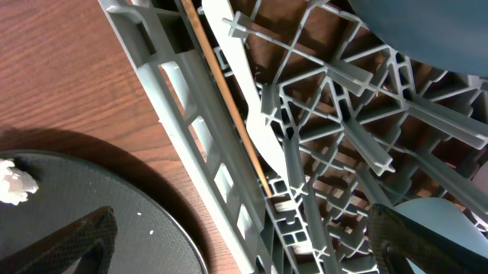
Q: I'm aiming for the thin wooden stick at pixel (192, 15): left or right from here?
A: Left.
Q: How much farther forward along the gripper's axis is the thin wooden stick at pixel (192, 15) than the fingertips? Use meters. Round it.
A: ~0.14 meters.
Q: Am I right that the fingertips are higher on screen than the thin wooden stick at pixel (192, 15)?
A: No.
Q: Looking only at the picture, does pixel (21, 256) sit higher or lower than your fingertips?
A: Lower.
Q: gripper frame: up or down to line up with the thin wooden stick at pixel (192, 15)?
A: Up.
